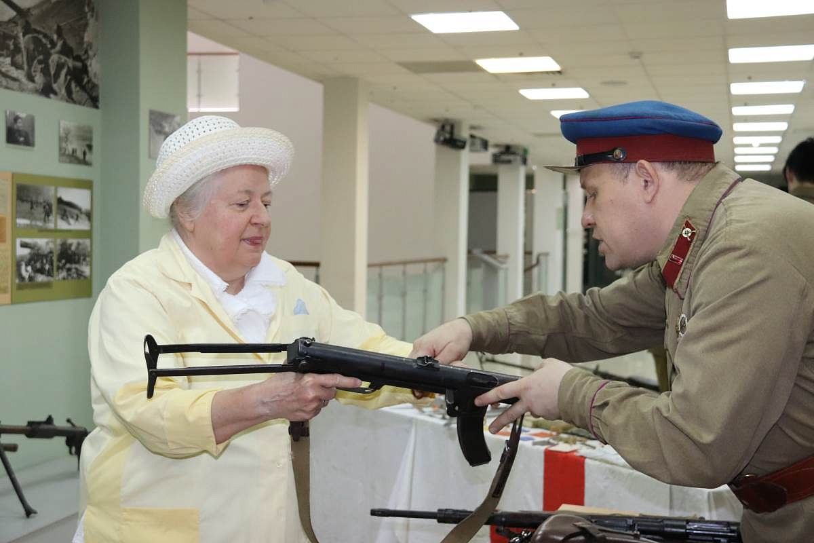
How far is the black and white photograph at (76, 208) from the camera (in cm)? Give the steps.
Edge pixels: (74, 187), (74, 230)
Actual span ≈ 26.4 cm
Apparent span = 230 - 187 = 43 px
Focal length ≈ 840 px
Distance from the camera = focal length × actual span / apparent span = 840 × 26.4 / 43 = 515.7 cm
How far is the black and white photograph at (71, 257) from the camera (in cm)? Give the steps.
Edge pixels: (73, 238), (73, 280)
Actual span ≈ 25.8 cm
Apparent span = 280 - 238 = 42 px
Distance from the camera = focal length × actual span / apparent span = 840 × 25.8 / 42 = 516.0 cm
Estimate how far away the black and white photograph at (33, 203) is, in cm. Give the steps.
Edge pixels: (35, 184), (35, 228)
Actual span ≈ 25.6 cm
Apparent span = 228 - 184 = 44 px
Distance from the camera = focal length × actual span / apparent span = 840 × 25.6 / 44 = 488.7 cm
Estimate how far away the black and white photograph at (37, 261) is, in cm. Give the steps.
Edge pixels: (35, 238), (35, 284)
Actual span ≈ 26.8 cm
Apparent span = 284 - 238 = 46 px
Distance from the camera = focal length × actual span / apparent span = 840 × 26.8 / 46 = 489.4 cm
